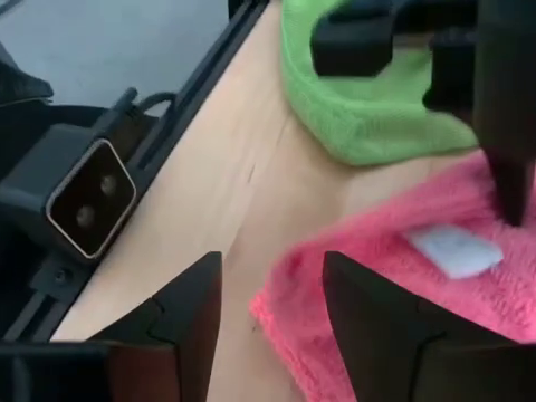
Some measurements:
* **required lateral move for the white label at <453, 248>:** Right
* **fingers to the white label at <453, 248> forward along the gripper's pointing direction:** 4.0 cm
